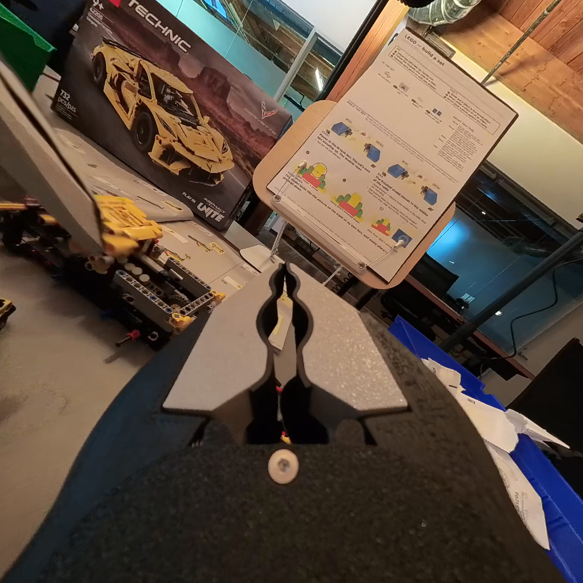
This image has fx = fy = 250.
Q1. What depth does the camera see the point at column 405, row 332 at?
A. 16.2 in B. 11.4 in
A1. A

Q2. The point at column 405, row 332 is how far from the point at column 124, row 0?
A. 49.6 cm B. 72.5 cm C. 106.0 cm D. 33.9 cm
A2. B

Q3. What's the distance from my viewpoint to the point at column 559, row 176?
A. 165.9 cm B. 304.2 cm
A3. B

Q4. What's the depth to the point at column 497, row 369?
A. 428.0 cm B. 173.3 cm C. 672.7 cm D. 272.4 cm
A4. B

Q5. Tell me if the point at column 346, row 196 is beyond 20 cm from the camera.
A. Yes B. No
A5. A

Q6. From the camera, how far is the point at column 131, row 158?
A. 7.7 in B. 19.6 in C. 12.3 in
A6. B

